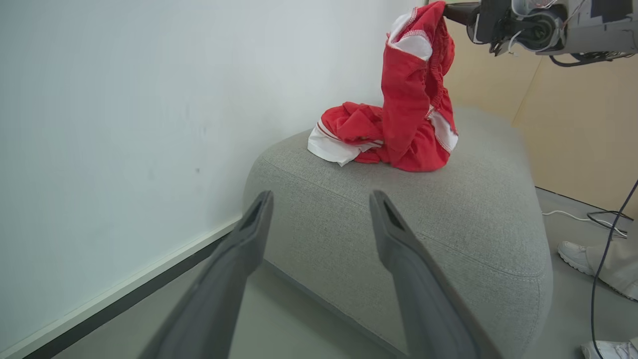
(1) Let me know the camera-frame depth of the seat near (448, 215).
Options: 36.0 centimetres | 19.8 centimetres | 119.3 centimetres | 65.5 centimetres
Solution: 36.0 centimetres
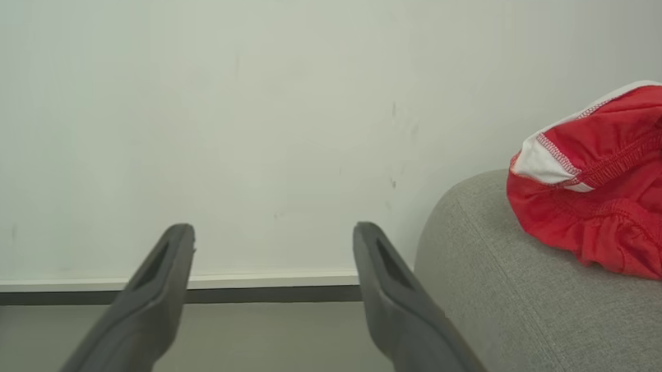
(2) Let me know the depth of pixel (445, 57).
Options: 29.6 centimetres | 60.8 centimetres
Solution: 60.8 centimetres
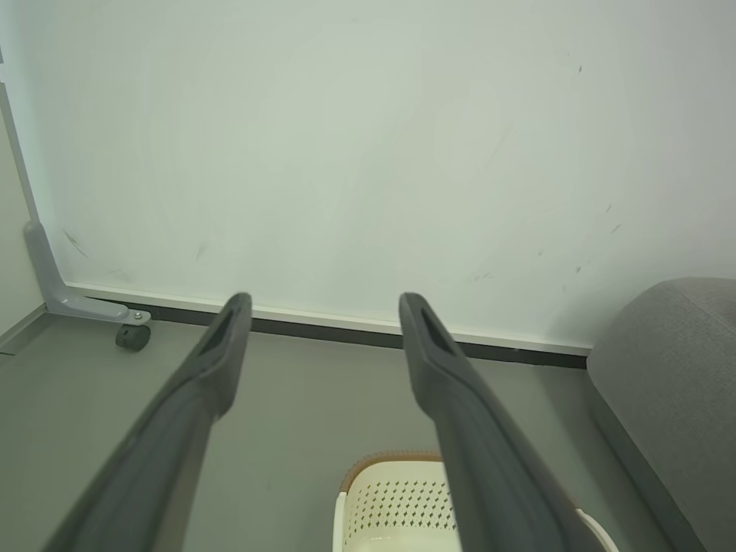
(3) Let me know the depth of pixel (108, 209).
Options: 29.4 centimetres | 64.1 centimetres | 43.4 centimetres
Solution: 64.1 centimetres
